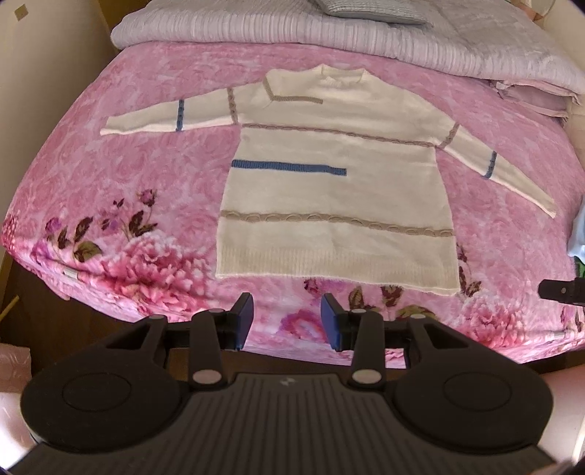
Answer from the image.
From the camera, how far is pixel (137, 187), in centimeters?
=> 52.3
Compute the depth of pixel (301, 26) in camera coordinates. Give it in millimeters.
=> 695
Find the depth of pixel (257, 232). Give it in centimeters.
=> 47.1
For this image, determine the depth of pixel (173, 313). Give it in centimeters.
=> 43.0
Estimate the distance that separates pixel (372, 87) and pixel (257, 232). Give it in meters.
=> 0.521
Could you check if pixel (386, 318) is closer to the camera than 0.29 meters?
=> no
